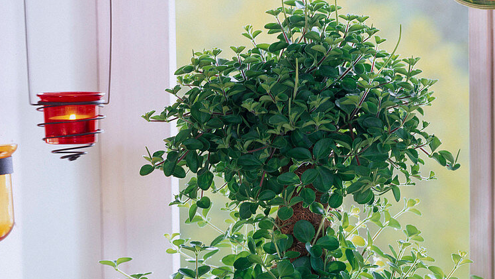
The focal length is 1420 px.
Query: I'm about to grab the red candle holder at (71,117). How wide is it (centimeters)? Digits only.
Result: 6.7
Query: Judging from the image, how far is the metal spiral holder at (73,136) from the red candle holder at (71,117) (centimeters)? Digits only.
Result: 2.2
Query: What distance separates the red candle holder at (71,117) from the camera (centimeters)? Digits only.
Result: 162.8
